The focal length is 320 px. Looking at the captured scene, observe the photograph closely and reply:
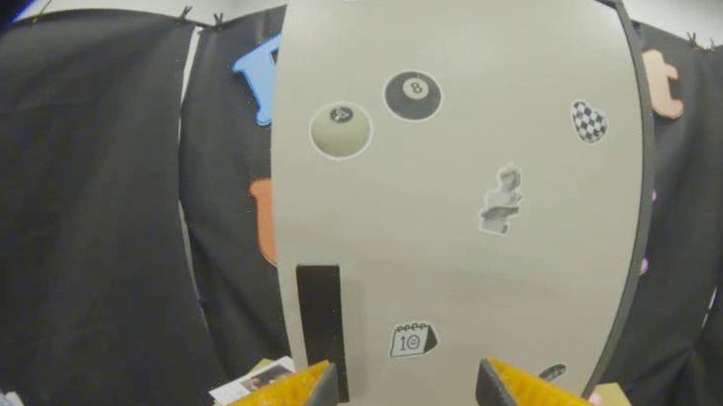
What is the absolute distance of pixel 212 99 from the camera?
3.106 ft

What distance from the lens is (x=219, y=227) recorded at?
930 mm

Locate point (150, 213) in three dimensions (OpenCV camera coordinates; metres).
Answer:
(-0.650, 0.011, 0.817)

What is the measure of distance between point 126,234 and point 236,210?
1.213 feet

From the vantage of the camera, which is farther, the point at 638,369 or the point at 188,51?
the point at 188,51

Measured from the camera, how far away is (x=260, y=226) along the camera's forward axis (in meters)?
0.907

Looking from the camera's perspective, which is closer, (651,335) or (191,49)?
(651,335)

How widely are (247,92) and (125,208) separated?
55.4 centimetres

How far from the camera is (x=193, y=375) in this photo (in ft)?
2.712

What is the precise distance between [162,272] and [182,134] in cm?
51.7

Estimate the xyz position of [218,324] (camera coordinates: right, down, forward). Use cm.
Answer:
(-51.1, 45.9, 95.0)

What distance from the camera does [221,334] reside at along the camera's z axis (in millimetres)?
950

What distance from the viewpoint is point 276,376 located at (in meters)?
0.647

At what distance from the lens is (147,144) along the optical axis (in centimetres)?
80.6

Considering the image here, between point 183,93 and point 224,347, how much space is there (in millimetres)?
1032

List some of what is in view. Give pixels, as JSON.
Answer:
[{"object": "dark vertical handle", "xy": [320, 320]}]

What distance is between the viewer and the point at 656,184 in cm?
57.7

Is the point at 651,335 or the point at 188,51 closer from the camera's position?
the point at 651,335
